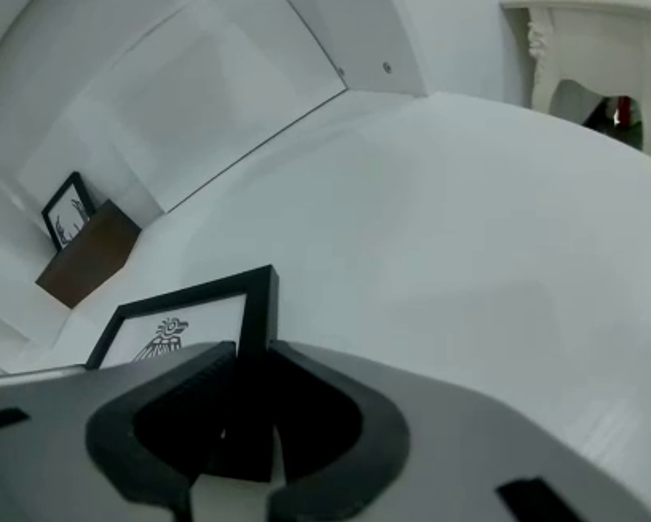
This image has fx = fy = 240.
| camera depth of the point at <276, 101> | 34.4 cm |
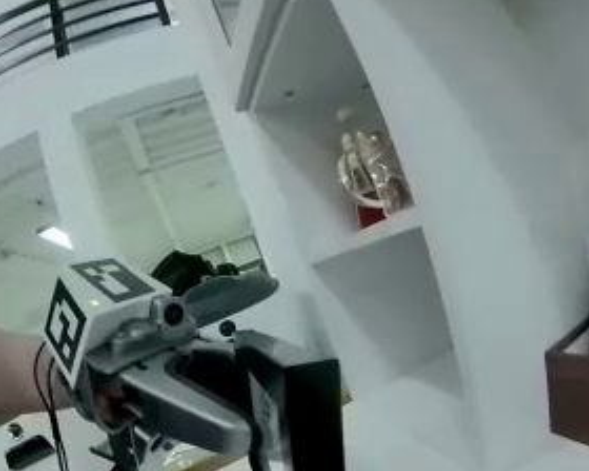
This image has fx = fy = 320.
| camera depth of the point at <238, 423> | 15.0 cm |
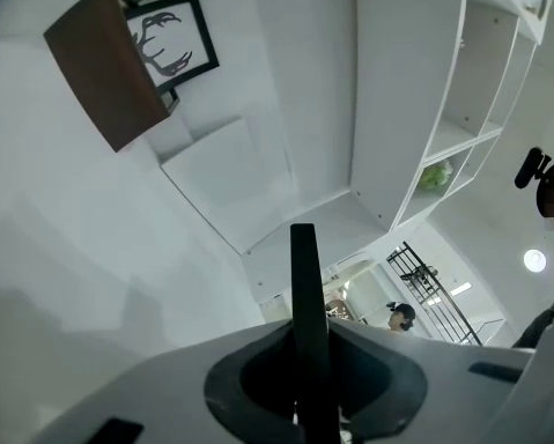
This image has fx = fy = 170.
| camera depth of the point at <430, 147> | 30.7 cm |
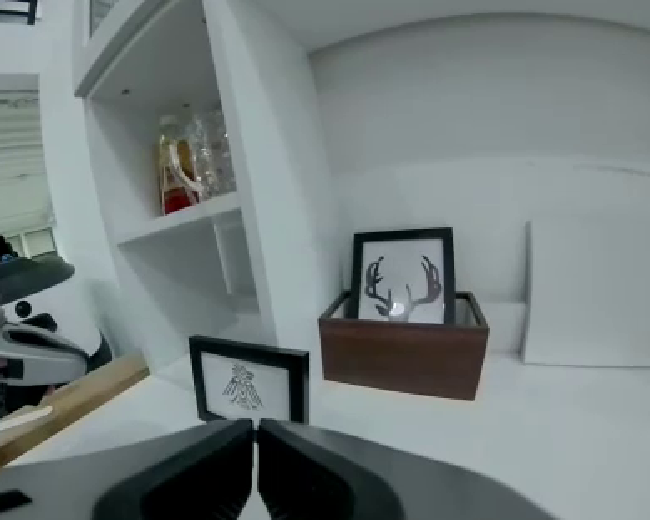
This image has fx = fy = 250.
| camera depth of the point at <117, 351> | 88.7 cm |
